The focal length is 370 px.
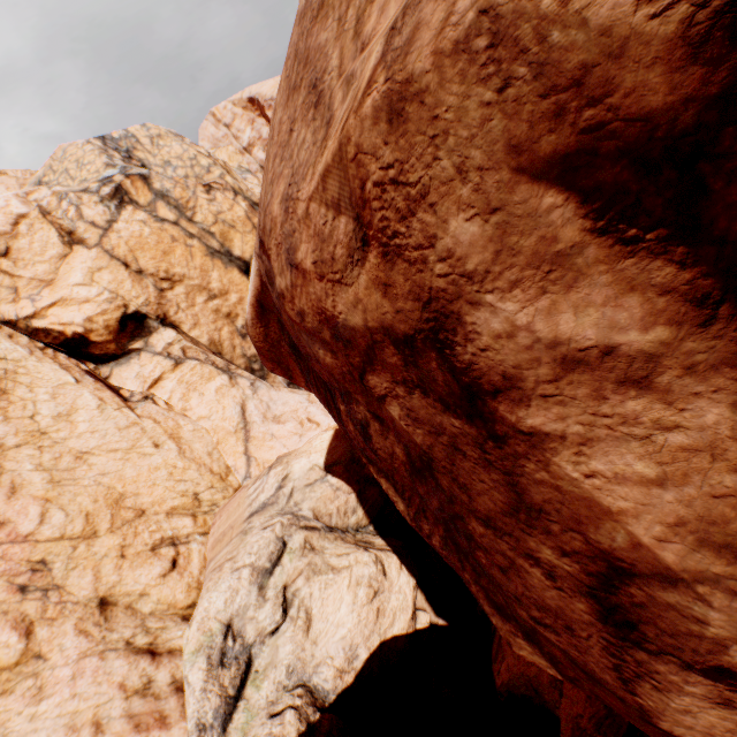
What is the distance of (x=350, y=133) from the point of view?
6.75 feet

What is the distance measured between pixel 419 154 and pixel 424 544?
1532 centimetres

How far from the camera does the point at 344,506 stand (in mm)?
13086

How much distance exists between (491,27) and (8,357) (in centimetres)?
2077

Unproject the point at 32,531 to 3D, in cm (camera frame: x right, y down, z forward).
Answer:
(-1064, 516, 1168)

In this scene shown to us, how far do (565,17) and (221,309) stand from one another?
23977 mm

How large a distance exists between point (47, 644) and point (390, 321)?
552 inches

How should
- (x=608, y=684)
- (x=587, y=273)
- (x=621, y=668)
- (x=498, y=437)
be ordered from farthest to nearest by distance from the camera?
(x=608, y=684)
(x=621, y=668)
(x=498, y=437)
(x=587, y=273)

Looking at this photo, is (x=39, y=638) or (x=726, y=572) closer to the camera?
(x=726, y=572)

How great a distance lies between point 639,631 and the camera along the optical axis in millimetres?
2219

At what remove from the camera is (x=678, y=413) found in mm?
1624

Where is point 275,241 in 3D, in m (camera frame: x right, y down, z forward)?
(-0.88, -1.21, 3.49)

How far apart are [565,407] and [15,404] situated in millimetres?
19374

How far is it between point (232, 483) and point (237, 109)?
131 feet

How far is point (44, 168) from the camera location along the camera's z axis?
22.2 meters

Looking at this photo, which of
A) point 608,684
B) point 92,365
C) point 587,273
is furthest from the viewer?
point 92,365

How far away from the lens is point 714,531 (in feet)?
5.46

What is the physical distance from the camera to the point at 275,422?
18484 millimetres

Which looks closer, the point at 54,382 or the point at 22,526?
the point at 22,526

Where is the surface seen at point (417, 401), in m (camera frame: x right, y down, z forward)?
(0.39, 0.26, 2.93)

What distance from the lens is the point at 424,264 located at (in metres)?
2.10

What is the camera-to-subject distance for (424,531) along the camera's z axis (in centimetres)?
488

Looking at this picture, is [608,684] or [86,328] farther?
[86,328]
